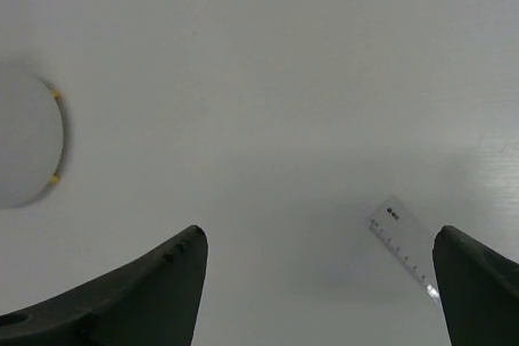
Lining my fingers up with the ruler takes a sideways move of 59 mm right.
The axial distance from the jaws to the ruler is 125 mm.
